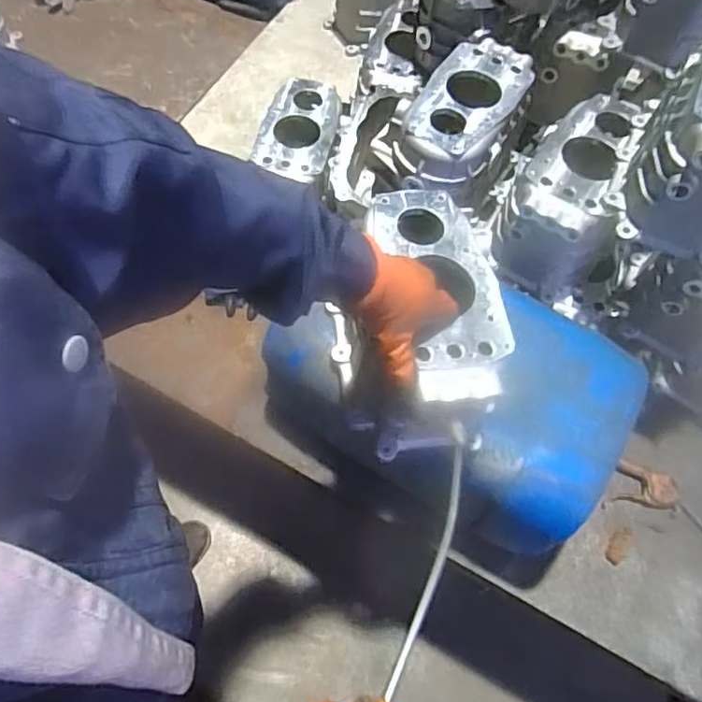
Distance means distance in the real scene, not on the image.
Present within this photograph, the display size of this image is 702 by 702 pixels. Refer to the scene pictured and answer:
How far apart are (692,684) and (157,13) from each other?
65.66 inches

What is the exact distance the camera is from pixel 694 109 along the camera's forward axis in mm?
643

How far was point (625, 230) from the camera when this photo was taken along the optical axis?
75.3 cm

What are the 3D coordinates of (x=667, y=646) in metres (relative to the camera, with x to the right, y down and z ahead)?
(0.436, 0.408, 0.861)

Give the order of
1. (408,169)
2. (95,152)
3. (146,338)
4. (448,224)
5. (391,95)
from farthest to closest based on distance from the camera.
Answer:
(391,95) → (146,338) → (408,169) → (448,224) → (95,152)

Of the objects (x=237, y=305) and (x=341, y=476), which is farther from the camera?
(x=237, y=305)

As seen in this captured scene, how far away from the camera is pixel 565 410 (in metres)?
0.733

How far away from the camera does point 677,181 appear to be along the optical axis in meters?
0.675

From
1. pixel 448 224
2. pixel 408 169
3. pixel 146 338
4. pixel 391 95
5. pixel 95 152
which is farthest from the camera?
pixel 391 95

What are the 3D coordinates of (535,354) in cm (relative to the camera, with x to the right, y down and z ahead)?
(23.0, 0.4, 76.9)

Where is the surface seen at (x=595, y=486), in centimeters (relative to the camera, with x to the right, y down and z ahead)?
(28.1, 15.6, 71.1)

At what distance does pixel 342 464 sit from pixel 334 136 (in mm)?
558

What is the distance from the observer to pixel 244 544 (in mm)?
1268

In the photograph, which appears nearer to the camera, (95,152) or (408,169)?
(95,152)

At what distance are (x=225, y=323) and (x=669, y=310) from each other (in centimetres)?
67.0

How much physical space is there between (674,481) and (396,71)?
85.1cm

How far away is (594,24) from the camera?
0.935 metres

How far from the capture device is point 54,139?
25.9cm

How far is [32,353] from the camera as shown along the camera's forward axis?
197mm

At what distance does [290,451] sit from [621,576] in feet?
1.685

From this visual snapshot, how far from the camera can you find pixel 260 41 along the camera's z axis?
1.345m

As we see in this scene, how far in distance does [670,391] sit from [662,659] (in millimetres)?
412

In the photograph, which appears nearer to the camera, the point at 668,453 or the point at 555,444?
the point at 555,444
